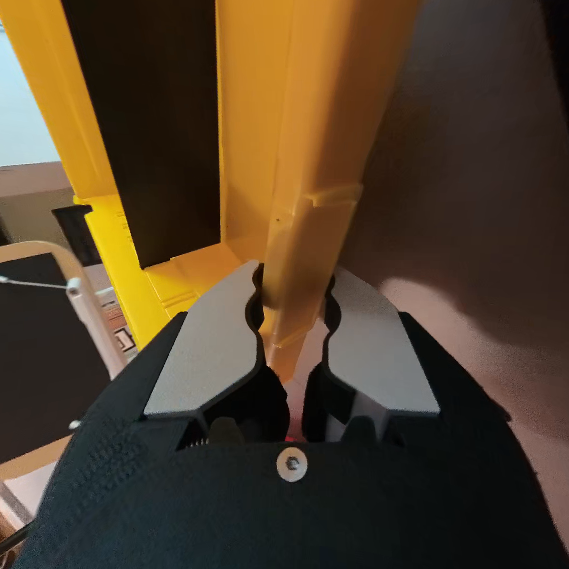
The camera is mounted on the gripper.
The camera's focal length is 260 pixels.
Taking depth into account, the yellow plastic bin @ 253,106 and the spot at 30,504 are 596 cm apart.
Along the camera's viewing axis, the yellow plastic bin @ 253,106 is 14 cm out.
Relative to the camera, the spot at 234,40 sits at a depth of 13 cm.
